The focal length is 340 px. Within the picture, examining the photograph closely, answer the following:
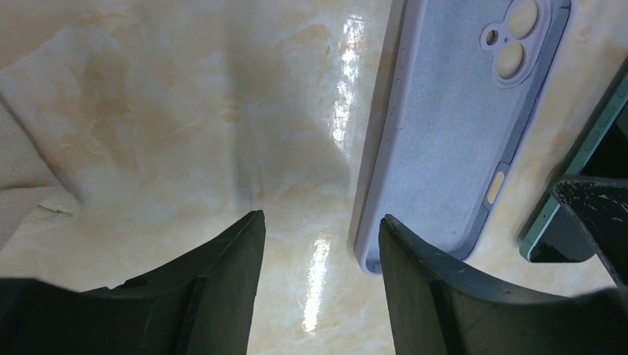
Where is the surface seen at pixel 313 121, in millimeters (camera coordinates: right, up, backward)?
(0, 24, -145)

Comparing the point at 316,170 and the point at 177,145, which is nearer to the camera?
the point at 177,145

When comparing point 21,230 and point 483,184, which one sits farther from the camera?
point 483,184

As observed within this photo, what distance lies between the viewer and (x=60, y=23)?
4.20 inches

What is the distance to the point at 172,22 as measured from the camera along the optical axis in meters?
0.11

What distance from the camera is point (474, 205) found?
0.20m

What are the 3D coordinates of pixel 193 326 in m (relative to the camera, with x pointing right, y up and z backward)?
(-0.025, -0.031, -0.069)

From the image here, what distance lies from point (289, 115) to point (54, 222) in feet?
0.33

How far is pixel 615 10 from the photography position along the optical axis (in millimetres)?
159

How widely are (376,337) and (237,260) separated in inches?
6.80

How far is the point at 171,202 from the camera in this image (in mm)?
145

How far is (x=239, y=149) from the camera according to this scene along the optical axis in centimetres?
14.2

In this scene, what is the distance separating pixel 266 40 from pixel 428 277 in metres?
0.10

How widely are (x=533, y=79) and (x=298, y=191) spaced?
5.08 inches

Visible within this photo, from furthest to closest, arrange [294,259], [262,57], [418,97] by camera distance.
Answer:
1. [294,259]
2. [418,97]
3. [262,57]

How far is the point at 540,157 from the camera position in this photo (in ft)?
0.64

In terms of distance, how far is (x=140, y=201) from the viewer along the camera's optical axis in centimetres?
14.2

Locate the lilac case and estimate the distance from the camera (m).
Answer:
(450, 124), 0.164 m
